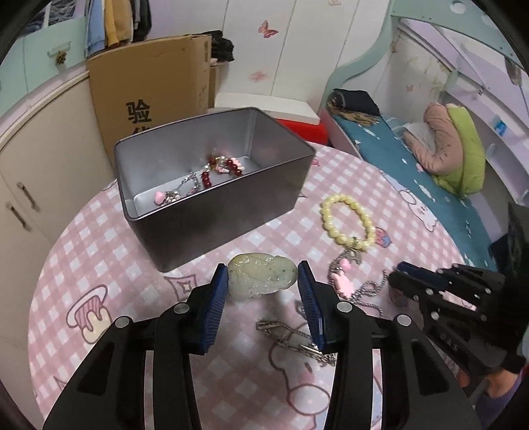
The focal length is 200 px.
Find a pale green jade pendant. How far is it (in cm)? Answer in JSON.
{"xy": [261, 278], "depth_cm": 11.5}
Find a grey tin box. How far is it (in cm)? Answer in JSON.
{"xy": [185, 231], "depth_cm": 12.2}
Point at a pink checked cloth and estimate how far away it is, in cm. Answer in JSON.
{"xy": [99, 231], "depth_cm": 15.0}
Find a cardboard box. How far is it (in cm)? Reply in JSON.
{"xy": [155, 82], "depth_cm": 51.1}
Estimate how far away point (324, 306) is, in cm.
7.8
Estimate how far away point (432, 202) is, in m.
0.796
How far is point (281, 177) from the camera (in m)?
0.146
